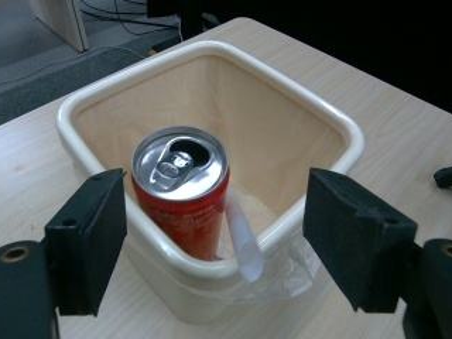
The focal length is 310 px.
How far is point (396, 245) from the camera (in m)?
0.07
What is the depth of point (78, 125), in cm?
21.1
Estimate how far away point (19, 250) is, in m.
0.07
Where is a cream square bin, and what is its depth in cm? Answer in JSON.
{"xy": [202, 86], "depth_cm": 28.0}
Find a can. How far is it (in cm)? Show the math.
Position in the image: (180, 161)
Opposite edges: (133, 183), (225, 197)
Size in pixels = sqrt((225 - 133)^2 + (197 - 183)^2) = 93 px
Physical size: about 5.1 cm
Depth = focal length * physical size / size in pixels = 310 * 5.1 / 93 = 17.0 cm
